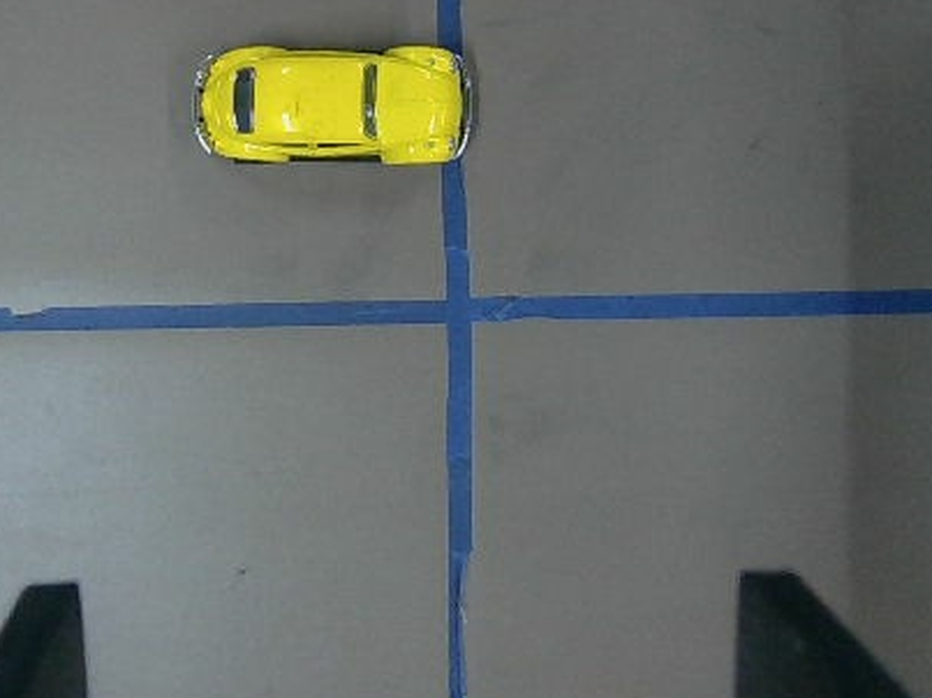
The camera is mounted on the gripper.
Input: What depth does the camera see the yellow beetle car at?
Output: 0.425 m
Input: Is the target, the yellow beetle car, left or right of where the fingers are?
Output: left
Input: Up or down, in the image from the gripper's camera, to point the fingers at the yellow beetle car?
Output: up
